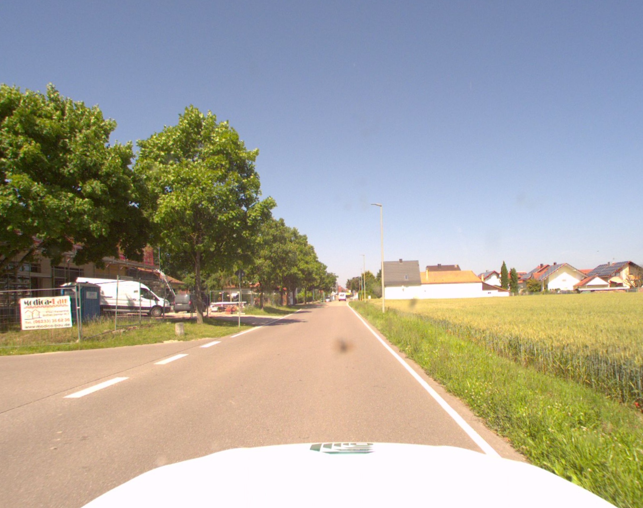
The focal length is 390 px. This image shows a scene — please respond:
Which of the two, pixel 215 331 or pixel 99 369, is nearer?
pixel 99 369

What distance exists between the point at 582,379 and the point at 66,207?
52.5 ft

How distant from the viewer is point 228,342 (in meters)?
13.2

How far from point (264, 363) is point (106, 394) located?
3.44 meters

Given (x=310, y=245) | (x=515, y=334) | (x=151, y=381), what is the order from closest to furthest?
(x=151, y=381) < (x=515, y=334) < (x=310, y=245)

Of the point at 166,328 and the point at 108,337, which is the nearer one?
the point at 108,337

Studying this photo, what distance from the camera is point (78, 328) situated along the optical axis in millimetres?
14578

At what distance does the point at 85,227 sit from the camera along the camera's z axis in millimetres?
14842

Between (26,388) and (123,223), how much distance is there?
1401 cm

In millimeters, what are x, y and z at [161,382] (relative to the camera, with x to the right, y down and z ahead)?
(-2978, 2376, 7202)

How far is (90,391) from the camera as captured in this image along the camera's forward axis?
21.3 ft

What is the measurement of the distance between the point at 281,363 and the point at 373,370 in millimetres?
2292

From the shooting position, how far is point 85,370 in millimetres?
8574

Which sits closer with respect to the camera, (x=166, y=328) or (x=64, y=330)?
(x=64, y=330)

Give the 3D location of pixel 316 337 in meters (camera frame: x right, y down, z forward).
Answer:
(-0.18, 3.14, 14.50)

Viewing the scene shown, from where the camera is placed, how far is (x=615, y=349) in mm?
5544

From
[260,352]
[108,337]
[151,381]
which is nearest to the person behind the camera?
[151,381]

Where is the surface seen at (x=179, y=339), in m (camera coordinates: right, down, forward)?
(-5.12, 3.09, 14.07)

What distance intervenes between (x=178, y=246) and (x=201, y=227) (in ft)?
6.03

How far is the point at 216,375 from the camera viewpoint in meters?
7.66

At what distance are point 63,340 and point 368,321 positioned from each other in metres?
15.1

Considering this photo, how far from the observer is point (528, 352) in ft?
25.6

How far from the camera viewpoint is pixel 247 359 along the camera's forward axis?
373 inches
